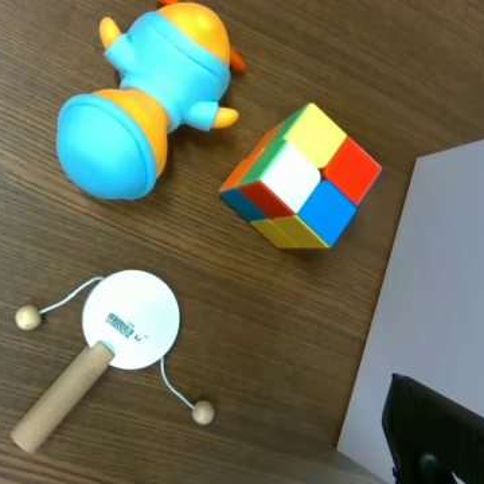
1. Tap the white disc rattle on its side nearest the colour cube near x=295, y=188. Does it scoot left or right as the camera sees it?
left
2. An arm moving in from the image's right side grabs the first object it reaches horizontally. Which is it, the white disc rattle or the colour cube near x=295, y=188?
the colour cube
